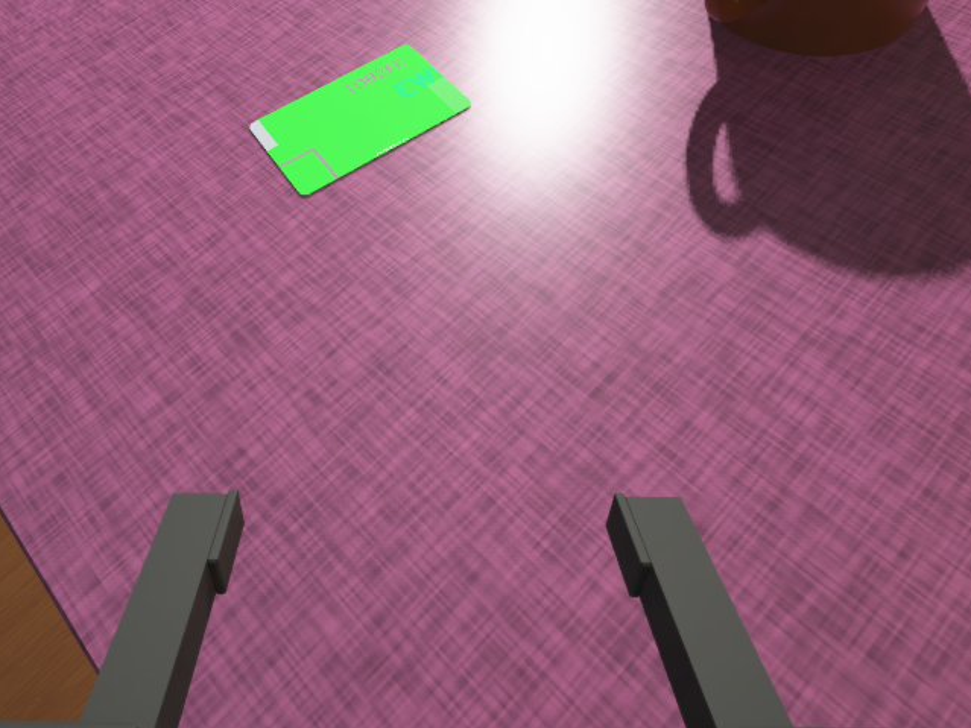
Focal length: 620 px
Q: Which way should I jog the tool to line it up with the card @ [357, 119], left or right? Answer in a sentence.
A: To grasp the card @ [357, 119], the jaws have to slide left.
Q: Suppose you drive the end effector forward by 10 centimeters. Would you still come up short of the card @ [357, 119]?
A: yes
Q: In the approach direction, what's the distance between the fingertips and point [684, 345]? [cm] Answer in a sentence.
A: In the gripper's forward direction, the gap from the tips to point [684, 345] measures 9.3 centimeters.
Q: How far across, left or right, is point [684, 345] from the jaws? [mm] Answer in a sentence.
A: The horizontal offset in the image from the tool tip to point [684, 345] is 90 millimeters to the right.
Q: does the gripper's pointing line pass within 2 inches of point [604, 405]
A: no
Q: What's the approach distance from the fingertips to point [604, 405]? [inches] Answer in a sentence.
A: The along-axis distance from the fingertips to point [604, 405] works out to 3.0 inches.
